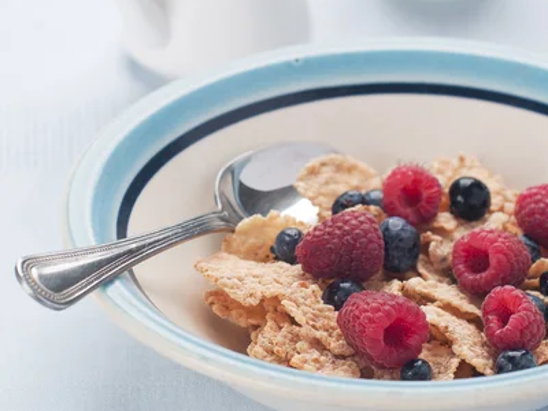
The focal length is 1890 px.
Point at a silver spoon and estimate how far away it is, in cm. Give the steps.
Pixel: (232, 204)
Edge pixels: (29, 292), (333, 150)
Size in the image = √((333 - 29)² + (292 - 150)²) = 336 px
Actual size ≈ 9.2 cm
Depth = focal length · actual size / size in the image = 1890 · 9.2 / 336 = 51.8 cm
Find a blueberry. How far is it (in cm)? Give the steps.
Pixel: (399, 244)
Edge pixels: (395, 215), (402, 271)
Size in the image = √((402 - 395)² + (271 - 215)²) = 56 px
Actual size ≈ 1.5 cm
Depth = focal length · actual size / size in the image = 1890 · 1.5 / 56 = 50.6 cm
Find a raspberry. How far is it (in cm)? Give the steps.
Pixel: (343, 247)
Edge pixels: (296, 258), (382, 237)
Size in the image = √((382 - 296)² + (258 - 237)²) = 89 px
Actual size ≈ 2.4 cm
Depth = focal length · actual size / size in the image = 1890 · 2.4 / 89 = 51.0 cm
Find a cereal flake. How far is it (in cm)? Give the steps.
Pixel: (250, 277)
Edge pixels: (195, 267), (308, 280)
Size in the image = √((308 - 195)² + (280 - 267)²) = 114 px
Actual size ≈ 3.0 cm
Depth = focal length · actual size / size in the image = 1890 · 3.0 / 114 = 49.7 cm
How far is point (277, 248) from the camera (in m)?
0.519
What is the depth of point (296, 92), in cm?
56.0
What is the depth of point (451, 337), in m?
0.479
